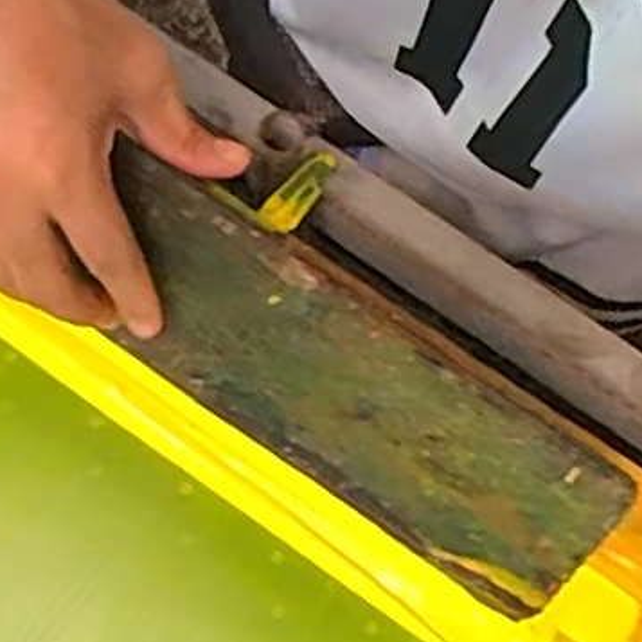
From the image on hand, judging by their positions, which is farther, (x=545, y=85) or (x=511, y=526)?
(x=511, y=526)

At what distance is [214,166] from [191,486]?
0.145 metres

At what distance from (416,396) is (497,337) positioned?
0.279 ft

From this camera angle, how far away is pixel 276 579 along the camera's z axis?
442mm

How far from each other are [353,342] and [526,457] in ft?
0.248

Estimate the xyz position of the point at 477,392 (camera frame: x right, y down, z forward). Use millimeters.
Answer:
(57, 26, 373)

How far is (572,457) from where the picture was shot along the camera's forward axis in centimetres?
36.8

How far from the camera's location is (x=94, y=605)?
0.431 m

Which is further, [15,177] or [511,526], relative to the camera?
[511,526]

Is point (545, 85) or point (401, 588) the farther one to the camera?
point (401, 588)

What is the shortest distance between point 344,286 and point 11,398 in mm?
172

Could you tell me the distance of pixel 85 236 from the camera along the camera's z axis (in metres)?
0.353

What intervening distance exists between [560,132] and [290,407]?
150 mm

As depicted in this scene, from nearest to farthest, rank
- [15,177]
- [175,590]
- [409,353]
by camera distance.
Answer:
[15,177] < [409,353] < [175,590]

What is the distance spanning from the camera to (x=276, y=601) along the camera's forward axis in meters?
0.440

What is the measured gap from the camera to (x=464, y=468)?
0.390m

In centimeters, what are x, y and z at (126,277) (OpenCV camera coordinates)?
(-7.3, -1.6, 37.0)

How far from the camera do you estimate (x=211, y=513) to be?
444mm

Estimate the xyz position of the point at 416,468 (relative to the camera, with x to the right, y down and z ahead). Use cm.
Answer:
(3.7, 5.7, 39.8)

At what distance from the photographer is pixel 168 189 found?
14.92 inches

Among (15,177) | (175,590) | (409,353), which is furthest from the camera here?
(175,590)

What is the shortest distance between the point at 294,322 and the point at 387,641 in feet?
0.496

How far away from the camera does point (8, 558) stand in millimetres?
433
